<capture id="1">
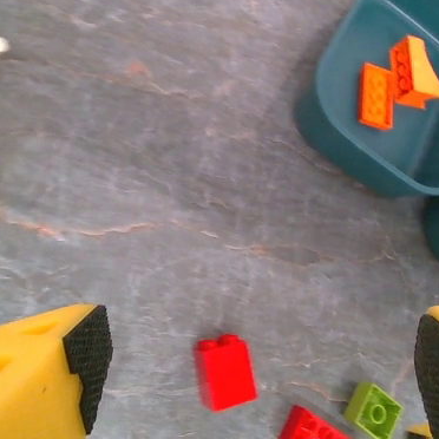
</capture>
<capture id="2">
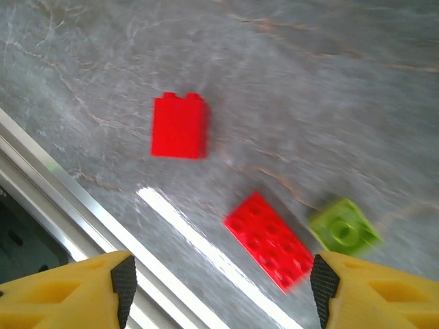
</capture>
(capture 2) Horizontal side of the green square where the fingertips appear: left
